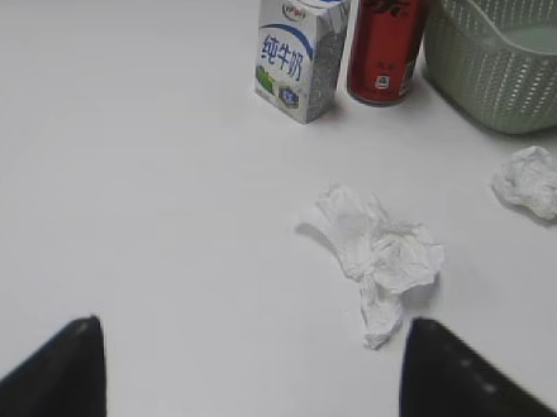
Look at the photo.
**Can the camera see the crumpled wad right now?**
yes

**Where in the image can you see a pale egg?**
no pale egg in view

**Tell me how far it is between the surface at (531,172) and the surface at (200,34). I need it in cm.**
34.0 cm

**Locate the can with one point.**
(393,10)

